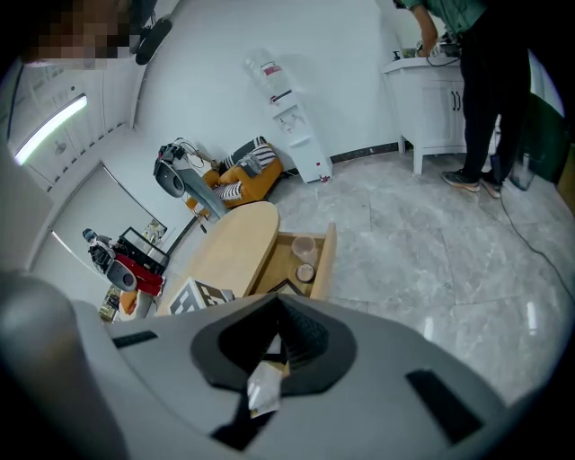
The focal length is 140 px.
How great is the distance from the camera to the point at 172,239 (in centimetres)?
254.7

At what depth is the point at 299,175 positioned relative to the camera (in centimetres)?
159.5

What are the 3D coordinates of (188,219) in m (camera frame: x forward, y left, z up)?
(2.851, 2.186, 0.227)

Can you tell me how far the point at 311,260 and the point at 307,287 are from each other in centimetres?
7.7

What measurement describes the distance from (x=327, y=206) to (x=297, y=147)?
591 mm

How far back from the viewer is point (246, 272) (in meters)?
0.345

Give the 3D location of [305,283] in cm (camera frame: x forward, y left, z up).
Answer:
(36.8, -6.8, -15.4)

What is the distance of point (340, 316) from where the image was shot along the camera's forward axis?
0.065 metres

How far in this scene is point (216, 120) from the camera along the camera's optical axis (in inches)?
53.40

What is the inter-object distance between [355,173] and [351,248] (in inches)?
30.41

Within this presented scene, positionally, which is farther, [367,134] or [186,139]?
[186,139]

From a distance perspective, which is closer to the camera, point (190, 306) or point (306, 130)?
point (190, 306)

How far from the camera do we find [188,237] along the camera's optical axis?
246.1 centimetres

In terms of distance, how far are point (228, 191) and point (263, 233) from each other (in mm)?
1212

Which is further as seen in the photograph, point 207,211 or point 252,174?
point 207,211

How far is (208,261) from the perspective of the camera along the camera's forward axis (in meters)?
0.479

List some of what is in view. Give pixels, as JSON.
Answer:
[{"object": "stone floor", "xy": [431, 243]}]

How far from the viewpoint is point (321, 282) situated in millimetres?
276
